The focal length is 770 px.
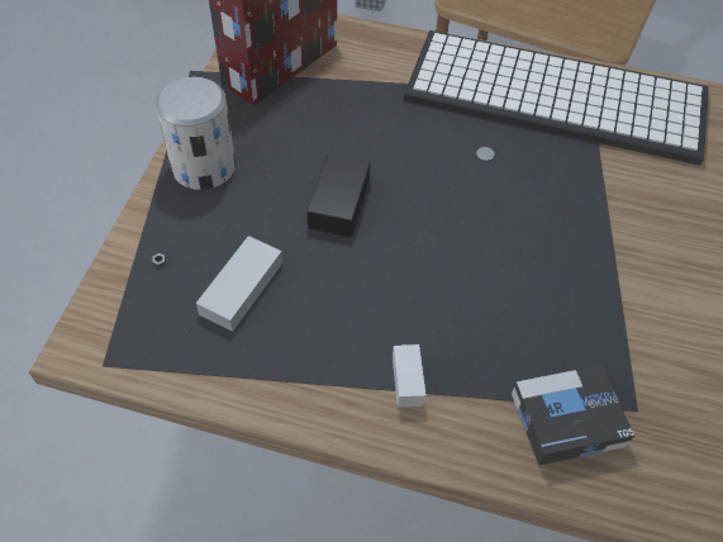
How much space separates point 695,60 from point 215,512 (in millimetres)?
1867

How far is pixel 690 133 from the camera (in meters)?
0.92

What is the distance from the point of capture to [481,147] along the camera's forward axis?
0.92 m

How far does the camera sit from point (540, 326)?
0.79m

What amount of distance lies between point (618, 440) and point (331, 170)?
15.91 inches

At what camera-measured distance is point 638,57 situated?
231.9cm

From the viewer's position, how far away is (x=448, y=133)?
93.7cm

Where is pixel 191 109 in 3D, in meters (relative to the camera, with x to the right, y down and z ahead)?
(-0.177, -0.169, 0.795)

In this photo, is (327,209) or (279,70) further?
(279,70)

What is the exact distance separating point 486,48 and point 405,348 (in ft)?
1.52

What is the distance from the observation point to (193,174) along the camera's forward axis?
0.85 metres

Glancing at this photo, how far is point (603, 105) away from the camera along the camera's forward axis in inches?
37.45

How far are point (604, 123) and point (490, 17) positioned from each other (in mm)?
844

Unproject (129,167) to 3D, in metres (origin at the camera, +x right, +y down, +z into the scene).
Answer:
(-0.617, -0.275, 2.020)

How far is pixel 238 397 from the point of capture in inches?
28.84

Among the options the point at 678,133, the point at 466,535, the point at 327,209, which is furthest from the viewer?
the point at 466,535

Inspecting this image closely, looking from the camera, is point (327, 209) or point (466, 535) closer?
point (327, 209)
